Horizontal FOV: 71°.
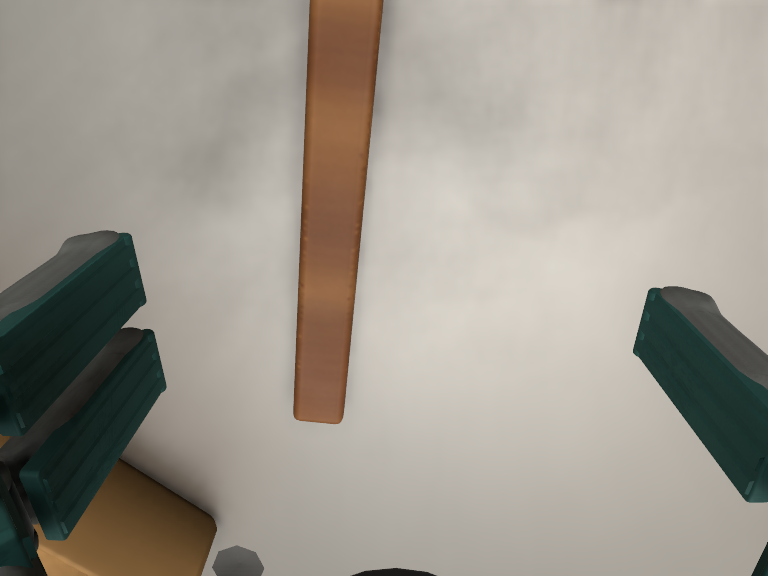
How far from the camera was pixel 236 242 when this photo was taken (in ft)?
0.624

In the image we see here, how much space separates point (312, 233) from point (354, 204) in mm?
17

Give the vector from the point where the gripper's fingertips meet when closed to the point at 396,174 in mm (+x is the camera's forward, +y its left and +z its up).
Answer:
(45, -2, 45)

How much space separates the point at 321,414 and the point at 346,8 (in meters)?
0.142

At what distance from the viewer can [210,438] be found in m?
0.233

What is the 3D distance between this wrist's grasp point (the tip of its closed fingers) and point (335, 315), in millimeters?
60

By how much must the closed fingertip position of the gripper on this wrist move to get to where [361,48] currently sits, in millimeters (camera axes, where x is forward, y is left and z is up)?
(17, 9, 74)

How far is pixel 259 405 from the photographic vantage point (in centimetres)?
22.4

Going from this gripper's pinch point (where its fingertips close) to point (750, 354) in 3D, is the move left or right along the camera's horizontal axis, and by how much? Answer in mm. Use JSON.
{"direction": "right", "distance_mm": 67}

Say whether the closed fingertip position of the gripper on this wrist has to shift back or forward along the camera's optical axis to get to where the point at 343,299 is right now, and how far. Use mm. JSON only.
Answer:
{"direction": "forward", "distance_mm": 54}

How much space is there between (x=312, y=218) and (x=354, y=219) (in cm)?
1.4

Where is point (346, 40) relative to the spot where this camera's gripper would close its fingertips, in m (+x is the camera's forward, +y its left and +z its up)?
(0.016, 0.013, 0.076)

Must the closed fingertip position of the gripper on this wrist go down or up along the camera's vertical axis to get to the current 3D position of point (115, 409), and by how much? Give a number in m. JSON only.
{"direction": "down", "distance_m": 0.020}

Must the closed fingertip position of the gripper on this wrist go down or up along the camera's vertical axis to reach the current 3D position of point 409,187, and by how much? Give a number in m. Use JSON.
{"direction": "up", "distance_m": 0.041}

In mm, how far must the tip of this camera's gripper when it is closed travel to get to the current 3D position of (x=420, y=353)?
81

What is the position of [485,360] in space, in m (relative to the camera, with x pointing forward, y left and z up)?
(0.211, -0.040, -0.029)

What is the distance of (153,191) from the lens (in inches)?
7.18

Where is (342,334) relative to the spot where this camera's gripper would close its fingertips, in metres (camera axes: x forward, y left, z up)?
(0.060, 0.017, -0.010)

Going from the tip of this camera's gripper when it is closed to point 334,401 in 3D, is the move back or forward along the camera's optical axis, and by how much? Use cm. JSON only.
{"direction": "forward", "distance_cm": 7.4}

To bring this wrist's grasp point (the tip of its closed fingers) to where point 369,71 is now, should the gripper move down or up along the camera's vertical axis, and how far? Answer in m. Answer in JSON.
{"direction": "up", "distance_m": 0.069}
